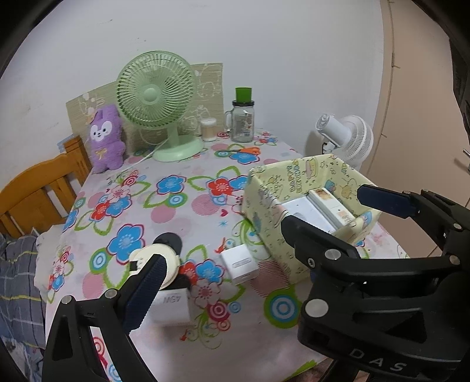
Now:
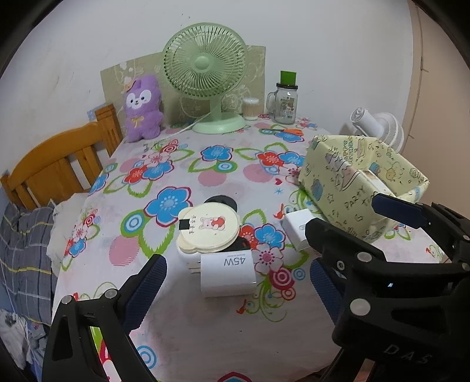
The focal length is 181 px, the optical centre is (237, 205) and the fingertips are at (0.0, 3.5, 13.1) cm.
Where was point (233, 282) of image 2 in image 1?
[172, 316]
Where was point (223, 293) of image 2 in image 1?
[168, 324]
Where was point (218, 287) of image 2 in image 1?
[161, 320]
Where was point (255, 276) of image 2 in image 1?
[188, 312]
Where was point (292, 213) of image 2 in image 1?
[229, 250]
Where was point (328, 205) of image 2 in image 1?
[266, 238]
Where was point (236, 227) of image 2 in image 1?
[174, 267]
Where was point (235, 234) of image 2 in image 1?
[173, 274]
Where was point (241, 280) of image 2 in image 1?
[178, 315]
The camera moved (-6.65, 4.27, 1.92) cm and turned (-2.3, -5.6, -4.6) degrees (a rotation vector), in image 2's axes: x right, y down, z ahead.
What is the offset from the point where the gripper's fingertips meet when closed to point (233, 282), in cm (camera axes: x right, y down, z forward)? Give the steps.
Match in image 1: (172, 316)
Lens distortion: too large to triangulate
Depth ~ 16.6 cm
Right of the camera ~ -0.3 cm
Down from the camera ~ 7.5 cm
Offset = (right, down, depth) - fingertips = (-0.3, 7.5, 16.6) - (0.0, 3.5, 13.1) = (-0.3, 4.0, 3.5) cm
Between the fingers? no
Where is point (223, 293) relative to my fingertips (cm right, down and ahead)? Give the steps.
Match in image 1: (168, 324)
Lens distortion: too large to triangulate
Depth ~ 16.8 cm
Right of the camera ~ -1.4 cm
Down from the camera ~ 9.0 cm
Offset = (right, down, depth) - fingertips = (-1.4, 9.0, 16.8) - (0.0, 3.5, 13.1) = (-1.4, 5.5, 3.7) cm
Between the fingers? no
